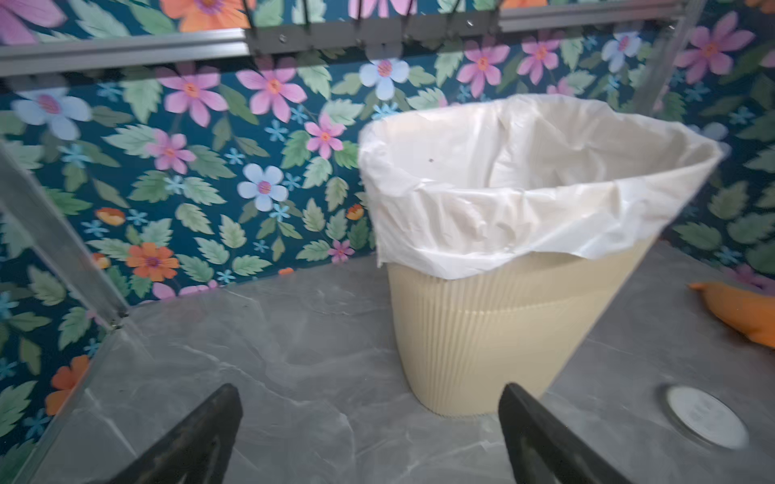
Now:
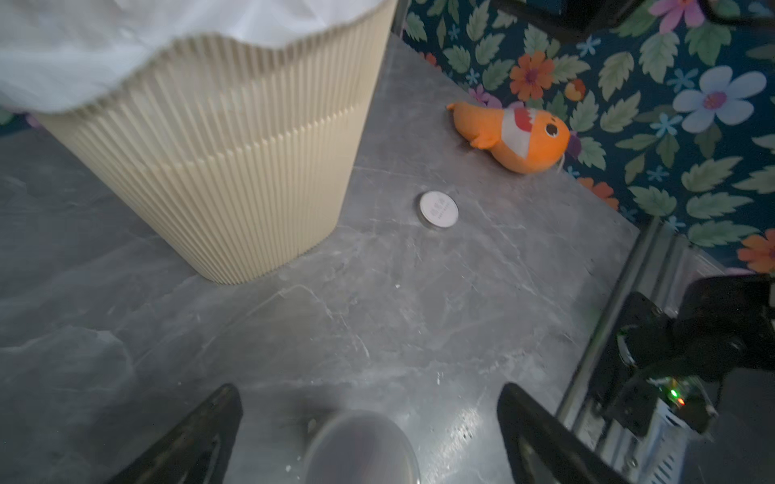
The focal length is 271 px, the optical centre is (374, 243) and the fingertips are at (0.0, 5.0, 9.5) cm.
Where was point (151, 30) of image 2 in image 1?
[520, 247]
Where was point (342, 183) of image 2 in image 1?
[569, 349]
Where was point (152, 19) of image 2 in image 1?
[523, 242]
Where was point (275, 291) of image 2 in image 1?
[478, 440]
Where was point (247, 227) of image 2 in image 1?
[482, 367]
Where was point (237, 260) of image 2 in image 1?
[454, 394]
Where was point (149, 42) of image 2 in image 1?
[517, 253]
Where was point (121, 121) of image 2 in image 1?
[466, 284]
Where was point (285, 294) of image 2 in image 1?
[488, 448]
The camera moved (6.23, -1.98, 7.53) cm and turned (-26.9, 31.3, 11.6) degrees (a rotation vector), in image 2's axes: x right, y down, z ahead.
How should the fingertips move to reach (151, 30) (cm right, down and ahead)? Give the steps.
In image 1: (520, 247)
Lens distortion: small
Corrected for the turn = (520, 247) rotated by (26.9, -31.3, -11.6) degrees = (350, 101)
Shift in x = 350 - 151 = 199 px
Pixels from centre = 350 - 374 = -24 px
Depth = (focal length * move right - pixels from centre * move ahead) / shift = (271 * 6.23 - (-24) * 7.53) / 199 = (1688.33 - (-180.72)) / 199 = 1869.05 / 199 = 9.4 cm
Right of the camera: about -7.7 cm
Down from the camera: about -7.0 cm
Offset = (right, down, depth) - fingertips = (-7.7, -7.0, 9.4) - (0.0, 5.0, 9.5) = (-7.7, -12.0, -0.1) cm
If I closed now, would that point be between the fingertips? no
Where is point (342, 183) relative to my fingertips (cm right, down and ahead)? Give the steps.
In image 1: (569, 349)
Lens distortion: small
Corrected for the turn = (569, 349) rotated by (26.9, -31.3, -11.6) degrees = (392, 189)
Shift in x = 392 - 342 = 50 px
Pixels from centre = 392 - 374 = 18 px
Depth = (focal length * move right - pixels from centre * move ahead) / shift = (271 * 6.23 - 18 * 7.53) / 50 = (1688.33 - 135.54) / 50 = 1552.79 / 50 = 31.1 cm
Right of the camera: about -3.7 cm
Down from the camera: about -6.4 cm
Offset = (right, down, depth) - fingertips = (-3.7, -6.4, 31.1) - (0.0, 5.0, 9.5) = (-3.7, -11.4, 21.6) cm
If I closed now, would that point be between the fingertips? no
